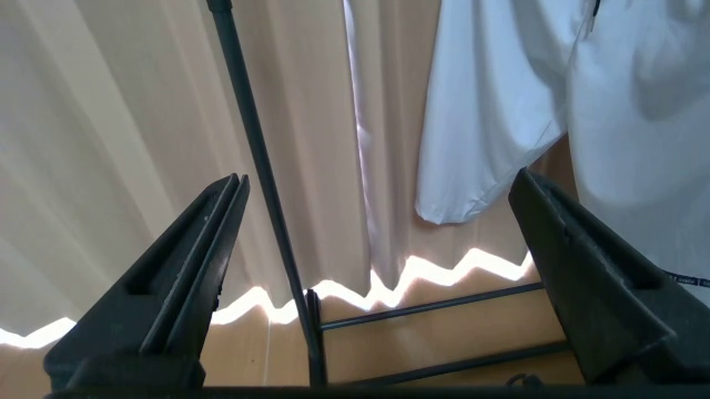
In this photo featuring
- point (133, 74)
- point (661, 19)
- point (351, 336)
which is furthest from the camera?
point (351, 336)

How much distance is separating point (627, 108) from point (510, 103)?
162 mm

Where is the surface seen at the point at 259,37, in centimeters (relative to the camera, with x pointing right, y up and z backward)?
(-15.4, 27.5, -60.5)

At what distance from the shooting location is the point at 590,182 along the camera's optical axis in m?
0.572

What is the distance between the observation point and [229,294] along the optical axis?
3.140 feet

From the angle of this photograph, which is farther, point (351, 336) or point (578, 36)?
point (351, 336)

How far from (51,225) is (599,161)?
1039 mm

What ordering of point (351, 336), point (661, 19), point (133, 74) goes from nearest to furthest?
point (661, 19) < point (133, 74) < point (351, 336)

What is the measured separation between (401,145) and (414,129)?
0.142ft

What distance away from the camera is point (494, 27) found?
0.553 meters

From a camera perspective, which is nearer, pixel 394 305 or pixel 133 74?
pixel 133 74

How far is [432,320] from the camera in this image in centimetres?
88.5

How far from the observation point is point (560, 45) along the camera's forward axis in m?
0.516

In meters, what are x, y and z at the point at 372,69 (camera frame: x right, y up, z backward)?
(0.037, 0.220, -0.607)

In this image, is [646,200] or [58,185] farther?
[58,185]

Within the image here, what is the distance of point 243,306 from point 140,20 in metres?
0.713

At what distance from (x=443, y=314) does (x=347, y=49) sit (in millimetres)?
660

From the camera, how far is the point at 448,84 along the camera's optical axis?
628 mm

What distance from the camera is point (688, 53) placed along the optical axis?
1.441ft

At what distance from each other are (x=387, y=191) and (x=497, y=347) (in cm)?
44.2

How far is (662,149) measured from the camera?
0.506 metres

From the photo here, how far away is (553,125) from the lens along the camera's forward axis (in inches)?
23.39

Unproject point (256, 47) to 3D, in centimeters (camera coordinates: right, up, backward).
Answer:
(-15.9, 25.9, -60.9)
